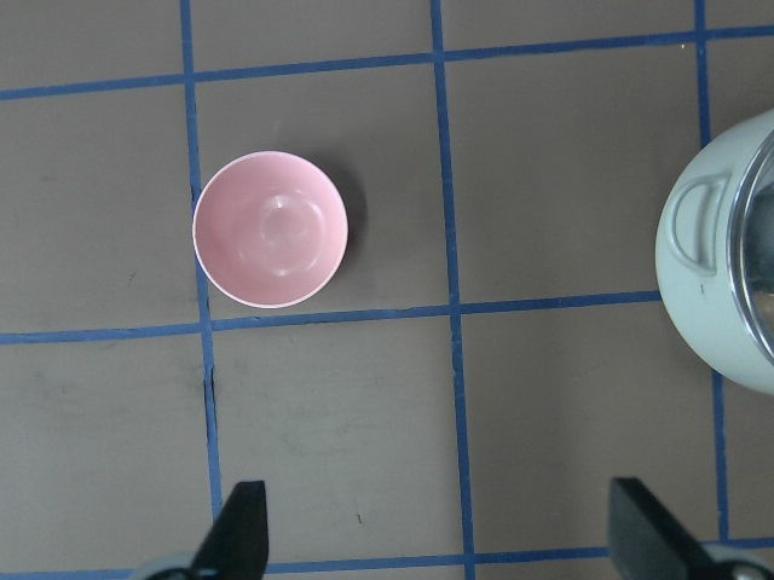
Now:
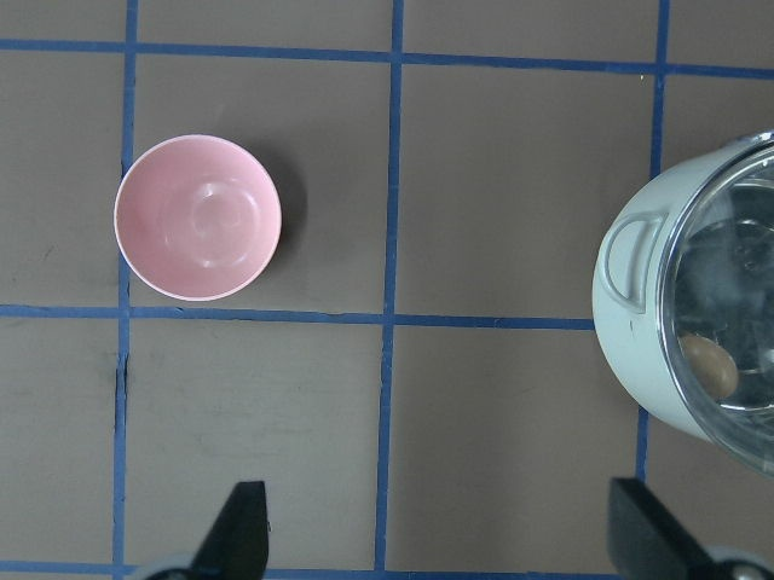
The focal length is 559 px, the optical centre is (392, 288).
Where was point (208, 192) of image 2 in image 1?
[277, 205]
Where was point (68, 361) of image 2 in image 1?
[158, 377]
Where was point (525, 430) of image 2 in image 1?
[600, 406]
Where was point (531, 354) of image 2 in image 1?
[599, 330]
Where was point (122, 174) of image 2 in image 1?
[194, 197]
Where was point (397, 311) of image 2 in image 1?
[462, 301]
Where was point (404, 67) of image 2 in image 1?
[446, 64]
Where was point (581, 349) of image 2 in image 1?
[648, 321]
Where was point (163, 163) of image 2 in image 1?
[232, 182]
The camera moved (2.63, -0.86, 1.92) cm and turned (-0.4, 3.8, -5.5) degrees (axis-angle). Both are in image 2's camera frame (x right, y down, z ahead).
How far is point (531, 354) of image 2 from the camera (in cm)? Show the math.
In image 1: (599, 330)
Lens distortion: small
With the camera's turn undone = (599, 330) rotated by (0.4, -3.8, 5.5) degrees = (553, 343)
Disparity in x = 553 - 531 = 22 px
Pixels from centre = 553 - 392 = 161 px
Depth = (focal length × move right - pixels from centre × move ahead) / disparity = (559 × 2.63 - 161 × 1.92) / 22 = (1470.17 - 309.12) / 22 = 1161.05 / 22 = 52.8 cm
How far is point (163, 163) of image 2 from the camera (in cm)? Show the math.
In image 1: (232, 182)
Lens distortion: small
With the camera's turn undone = (232, 182) rotated by (0.4, -3.8, 5.5) degrees = (202, 159)
Disparity in x = 202 - 163 = 39 px
Pixels from centre = 202 - 392 = -190 px
Depth = (focal length × move right - pixels from centre × move ahead) / disparity = (559 × 2.63 - (-190) × 1.92) / 39 = (1470.17 - (-364.8)) / 39 = 1834.97 / 39 = 47.1 cm
